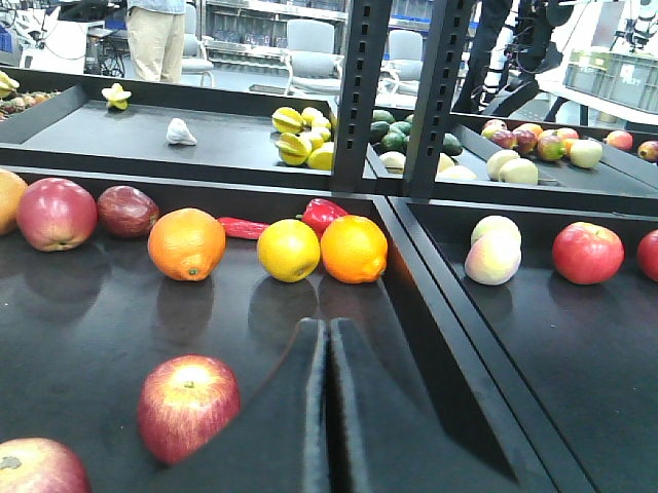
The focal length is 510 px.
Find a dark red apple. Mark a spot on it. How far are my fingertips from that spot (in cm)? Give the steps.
Where the fingertips would meet: at (328, 357), depth ~ 12.0 cm
Dark red apple: at (129, 213), depth ~ 71.9 cm
Forward = object depth - fingertip depth = 71.9 - 12.0 = 59.9 cm
Right of the fingertips ~ -28.0 cm
Down from the fingertips ~ -5.5 cm
Distance = sqrt(forward**2 + right**2 + down**2) = sqrt(59.9**2 + (-28.0)**2 + (-5.5)**2) = 66.3 cm
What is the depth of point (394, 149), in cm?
132.1
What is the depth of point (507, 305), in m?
0.710
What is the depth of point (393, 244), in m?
0.694
